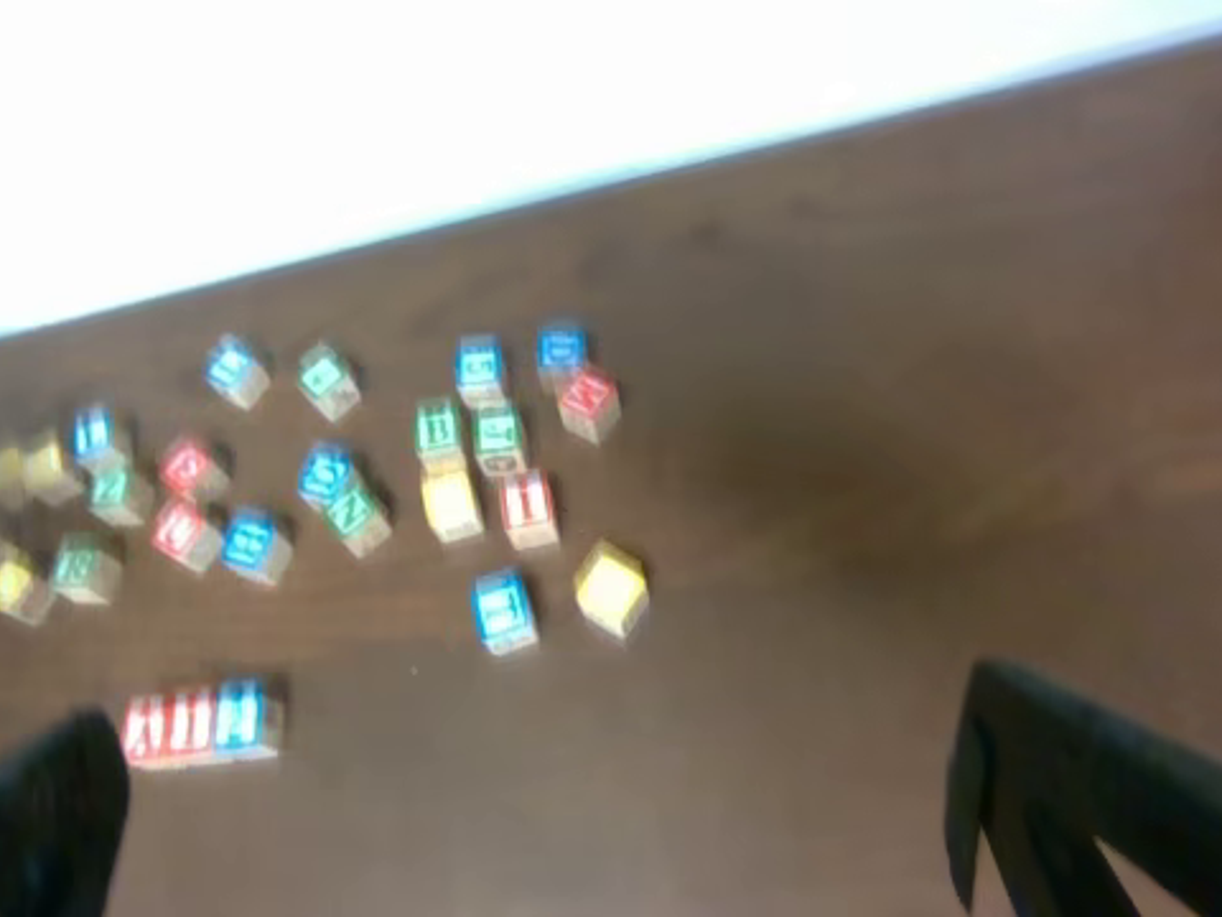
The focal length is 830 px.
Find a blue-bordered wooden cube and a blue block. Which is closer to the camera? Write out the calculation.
Blue-bordered wooden cube: pixel (502, 607), depth ~ 48.1 cm
Blue block: pixel (327, 472), depth ~ 55.6 cm
Compare the depths: 48.1 < 55.6
Closer to the camera: blue-bordered wooden cube
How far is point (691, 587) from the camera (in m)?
0.496
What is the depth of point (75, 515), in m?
0.623
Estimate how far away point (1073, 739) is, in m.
0.074
